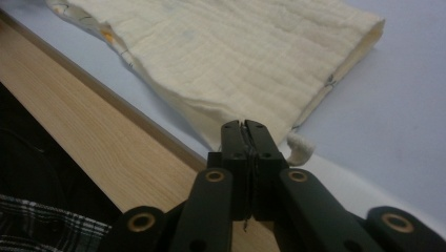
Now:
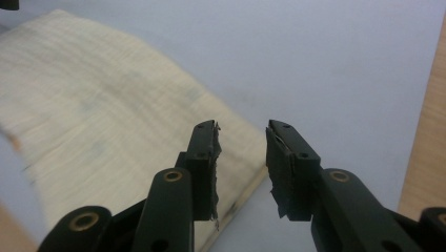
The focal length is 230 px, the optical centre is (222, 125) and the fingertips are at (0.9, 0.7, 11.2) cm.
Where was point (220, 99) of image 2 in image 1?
out of view
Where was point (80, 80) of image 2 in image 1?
out of view
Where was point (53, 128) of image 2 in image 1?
[142, 21]
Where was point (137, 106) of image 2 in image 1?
[221, 1]
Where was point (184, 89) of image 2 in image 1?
out of view
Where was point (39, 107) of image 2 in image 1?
[126, 8]
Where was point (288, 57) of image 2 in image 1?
out of view
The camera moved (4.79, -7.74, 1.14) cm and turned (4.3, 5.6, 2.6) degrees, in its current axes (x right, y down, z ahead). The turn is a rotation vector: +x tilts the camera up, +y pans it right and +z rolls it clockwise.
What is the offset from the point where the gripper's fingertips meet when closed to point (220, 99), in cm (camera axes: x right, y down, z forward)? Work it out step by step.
In image 1: out of view, so can't triangulate
Estimated depth ≈ 20.0 cm
Right of the camera = (x - centre x) × depth / focal length = (220 - 222) × 20.0 / 230 = -0.2 cm
Down from the camera = (y - centre y) × depth / focal length = (99 - 125) × 20.0 / 230 = -2.3 cm
From the fingertips = (right, down, depth) - fingertips = (-0.2, -2.3, 20.0) - (0.9, 0.7, 11.2) = (-1.1, -3.0, 8.8) cm
Is that point where the fingertips would close? no
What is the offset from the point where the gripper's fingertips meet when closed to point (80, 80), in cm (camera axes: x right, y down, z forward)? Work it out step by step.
In image 1: out of view, so can't triangulate
Estimated depth ≈ 22.2 cm
Right of the camera ≈ -13.9 cm
Down from the camera ≈ -4.4 cm
From the fingertips = (right, down, depth) - fingertips = (-13.9, -4.4, 22.2) - (0.9, 0.7, 11.2) = (-14.8, -5.1, 11.0) cm
Is that point where the fingertips would close? no
